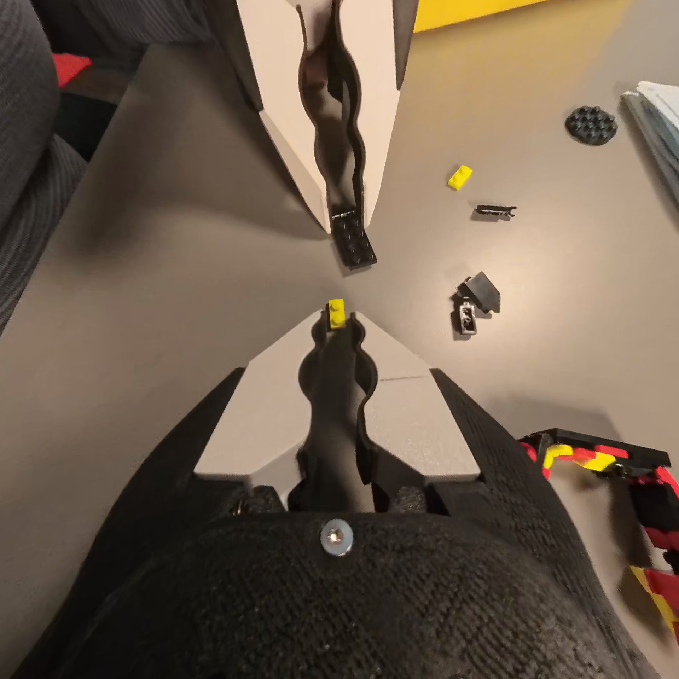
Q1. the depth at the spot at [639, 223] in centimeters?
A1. 17.8 cm from the camera.

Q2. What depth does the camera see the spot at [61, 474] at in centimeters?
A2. The spot at [61, 474] sits about 13.1 cm away.

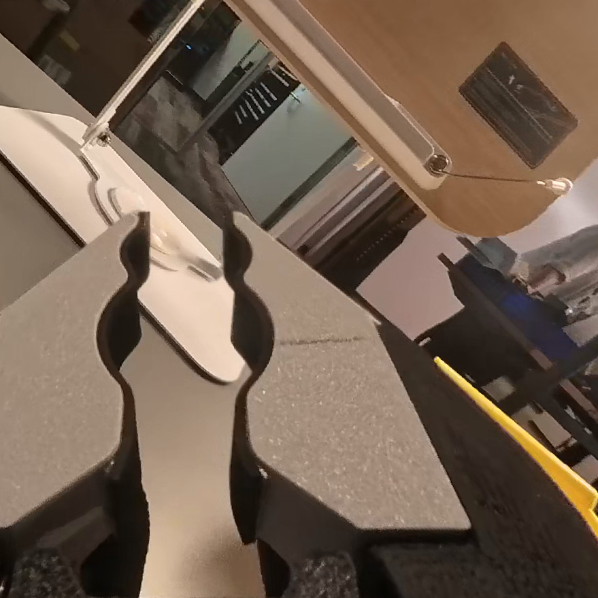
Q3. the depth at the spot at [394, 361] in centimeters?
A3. 9.3 cm from the camera.

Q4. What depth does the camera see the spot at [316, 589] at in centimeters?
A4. The spot at [316, 589] sits about 6.1 cm away.

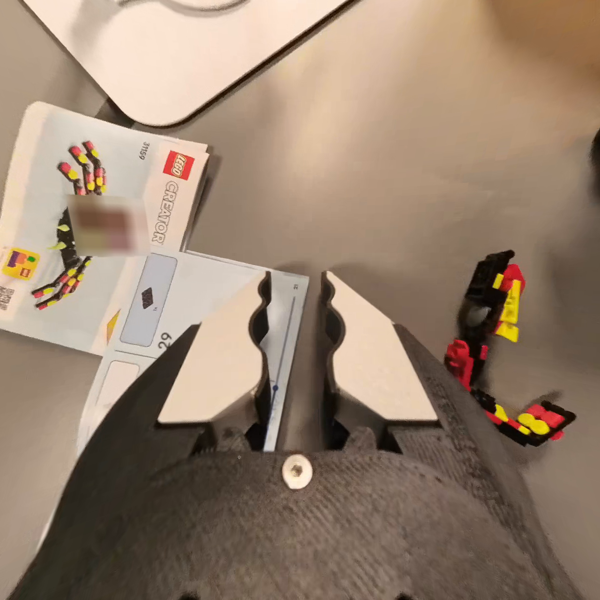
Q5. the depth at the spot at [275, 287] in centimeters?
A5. 15.9 cm from the camera.

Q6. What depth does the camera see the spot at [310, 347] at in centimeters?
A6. The spot at [310, 347] sits about 15.7 cm away.

